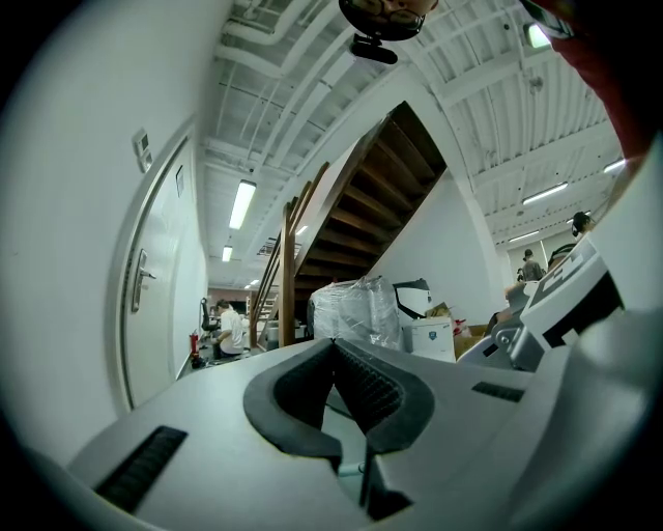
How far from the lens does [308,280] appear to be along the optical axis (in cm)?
260.6

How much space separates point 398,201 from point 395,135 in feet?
3.125

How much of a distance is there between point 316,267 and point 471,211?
2.529 meters

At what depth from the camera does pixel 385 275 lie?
2601 millimetres

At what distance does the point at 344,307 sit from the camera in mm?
1344

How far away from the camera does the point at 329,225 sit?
2.141 metres

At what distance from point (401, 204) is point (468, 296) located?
1641 mm

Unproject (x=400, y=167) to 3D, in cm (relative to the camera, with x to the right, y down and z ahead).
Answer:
(87.3, -126.3, 176.7)

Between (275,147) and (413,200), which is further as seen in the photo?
(413,200)

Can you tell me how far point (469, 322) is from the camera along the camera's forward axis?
1.586 meters

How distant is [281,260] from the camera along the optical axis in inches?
89.73

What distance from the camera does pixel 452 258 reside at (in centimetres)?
189.8

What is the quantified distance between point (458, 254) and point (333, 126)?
2313 mm

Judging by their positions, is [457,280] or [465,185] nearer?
[457,280]

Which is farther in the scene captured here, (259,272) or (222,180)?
(259,272)

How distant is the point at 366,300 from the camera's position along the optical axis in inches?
51.71

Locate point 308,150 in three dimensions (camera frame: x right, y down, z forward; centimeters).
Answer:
(-34.8, -157.6, 189.0)
